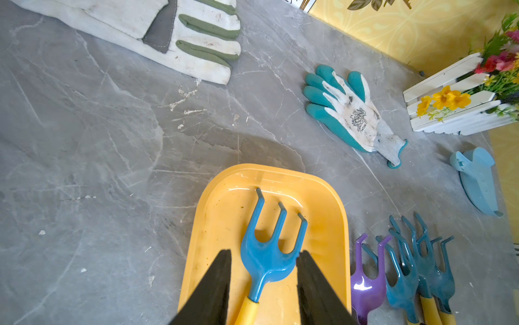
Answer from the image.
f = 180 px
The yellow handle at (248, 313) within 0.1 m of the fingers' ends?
No.
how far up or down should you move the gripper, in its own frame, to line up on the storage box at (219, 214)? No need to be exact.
0.07 m down.
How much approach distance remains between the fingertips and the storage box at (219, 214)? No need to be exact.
0.11 m.
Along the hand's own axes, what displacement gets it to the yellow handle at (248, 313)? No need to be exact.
0.01 m to the left, 0.14 m down and 0.04 m forward.
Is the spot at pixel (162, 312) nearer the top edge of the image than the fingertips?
No.
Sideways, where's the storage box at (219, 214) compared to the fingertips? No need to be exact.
0.05 m to the left.
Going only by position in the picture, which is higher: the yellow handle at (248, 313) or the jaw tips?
The jaw tips.
